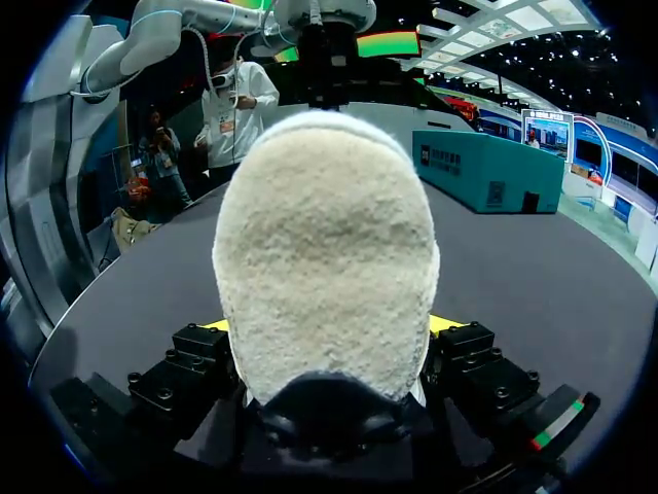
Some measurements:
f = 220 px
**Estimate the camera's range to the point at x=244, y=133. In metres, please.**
1.068 metres

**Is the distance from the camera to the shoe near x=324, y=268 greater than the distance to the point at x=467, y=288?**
no

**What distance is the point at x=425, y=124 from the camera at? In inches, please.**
88.1 inches

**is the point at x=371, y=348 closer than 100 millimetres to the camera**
yes

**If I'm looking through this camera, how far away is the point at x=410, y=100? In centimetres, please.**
214.4 centimetres

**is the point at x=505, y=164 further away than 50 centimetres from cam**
no

